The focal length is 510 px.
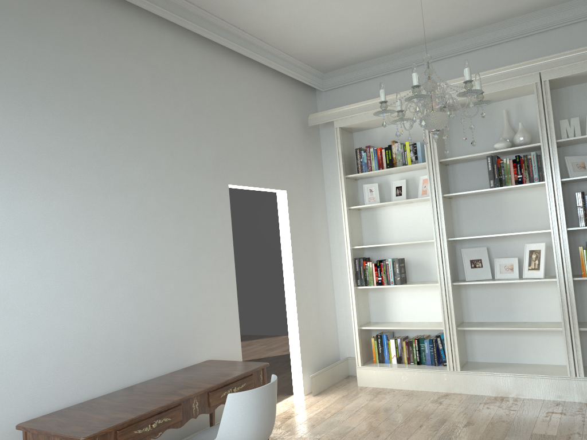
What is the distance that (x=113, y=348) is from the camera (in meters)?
3.14

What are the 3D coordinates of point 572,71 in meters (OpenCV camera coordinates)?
(2.26, -1.20, 4.11)

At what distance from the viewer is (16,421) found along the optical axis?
2599mm

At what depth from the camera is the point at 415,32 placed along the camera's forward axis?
15.7ft

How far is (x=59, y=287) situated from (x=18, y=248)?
32 cm

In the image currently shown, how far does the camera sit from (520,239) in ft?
15.3

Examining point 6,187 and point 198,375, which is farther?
point 198,375

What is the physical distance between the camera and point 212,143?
4.14 m

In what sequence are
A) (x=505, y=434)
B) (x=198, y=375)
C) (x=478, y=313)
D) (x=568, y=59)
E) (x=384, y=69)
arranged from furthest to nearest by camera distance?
(x=384, y=69)
(x=478, y=313)
(x=568, y=59)
(x=505, y=434)
(x=198, y=375)

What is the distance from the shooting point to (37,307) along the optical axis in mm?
2755

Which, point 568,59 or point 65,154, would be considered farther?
point 568,59

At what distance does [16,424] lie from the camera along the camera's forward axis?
2597mm

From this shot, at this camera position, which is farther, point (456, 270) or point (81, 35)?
point (456, 270)

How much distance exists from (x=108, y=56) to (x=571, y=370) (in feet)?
13.9

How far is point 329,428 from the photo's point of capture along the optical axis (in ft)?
13.0

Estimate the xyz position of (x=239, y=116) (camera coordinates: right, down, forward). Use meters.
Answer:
(-0.48, -0.92, 4.51)

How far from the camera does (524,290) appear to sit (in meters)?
4.64

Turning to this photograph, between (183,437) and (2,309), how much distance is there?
159 centimetres

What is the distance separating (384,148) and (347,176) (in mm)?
471

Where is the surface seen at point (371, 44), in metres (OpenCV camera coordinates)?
(0.76, -1.71, 4.95)

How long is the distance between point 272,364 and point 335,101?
131 inches

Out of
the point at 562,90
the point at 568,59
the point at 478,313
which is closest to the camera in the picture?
the point at 568,59

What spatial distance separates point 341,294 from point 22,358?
139 inches
